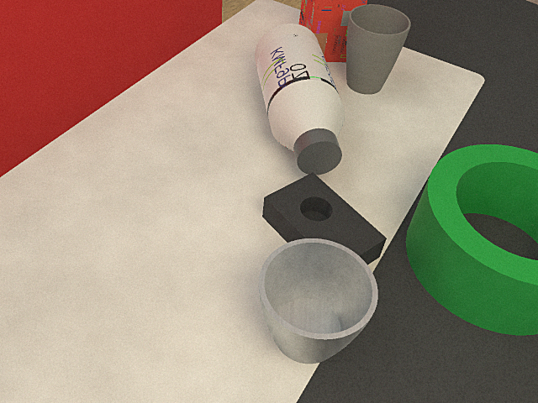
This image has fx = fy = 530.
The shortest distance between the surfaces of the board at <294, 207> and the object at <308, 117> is 0.4 cm.
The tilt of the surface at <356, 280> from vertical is 10 deg.
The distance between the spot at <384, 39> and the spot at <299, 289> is 21.2 cm.
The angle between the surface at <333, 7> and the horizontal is 90 deg.
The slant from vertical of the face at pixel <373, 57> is 7 deg.
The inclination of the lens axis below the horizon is 47 deg.
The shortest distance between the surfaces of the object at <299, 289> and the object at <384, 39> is 19.5 cm.
